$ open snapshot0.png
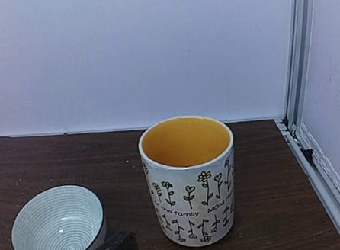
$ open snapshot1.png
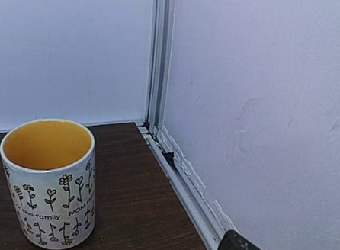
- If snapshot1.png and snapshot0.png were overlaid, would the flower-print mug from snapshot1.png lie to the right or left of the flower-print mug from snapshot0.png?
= left
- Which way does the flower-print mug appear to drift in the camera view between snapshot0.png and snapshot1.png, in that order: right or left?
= left
